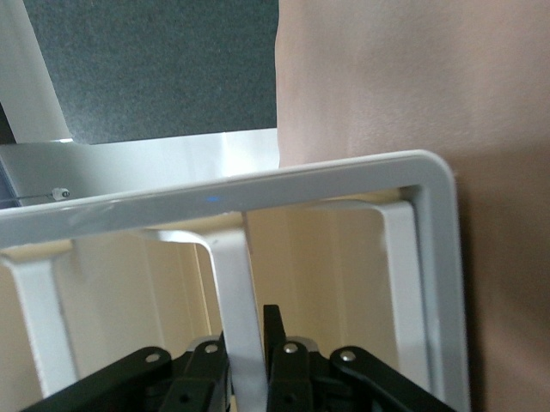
Could you estimate how far pixel (396, 196) is from the camera?
A) 12.9 cm
B) 27.6 cm
A) 12.9 cm

Could you estimate how far pixel (76, 324) is from the camera?
A) 6.7 cm
B) 3.6 cm
C) 12.5 cm
C) 12.5 cm

Could you estimate how far pixel (435, 310) is from the camera?
A) 12.9 cm
B) 7.3 cm
A) 12.9 cm

Could you estimate how far pixel (204, 225) is from the camera?
A) 3.6 cm
B) 6.4 cm
C) 11.5 cm
C) 11.5 cm

